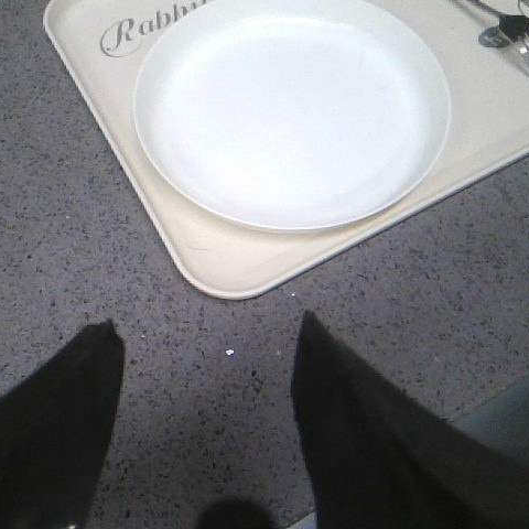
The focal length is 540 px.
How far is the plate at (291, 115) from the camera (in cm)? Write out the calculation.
True size ~ 18.3 cm
Edges: (133, 115), (450, 115)
Size in pixels = 450 - 133 = 317 px
Depth = focal length * true size / size in pixels = 540 * 18.3 / 317 = 31.2 cm
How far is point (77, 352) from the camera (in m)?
0.10
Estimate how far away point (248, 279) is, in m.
0.29
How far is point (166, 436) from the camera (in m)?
0.25
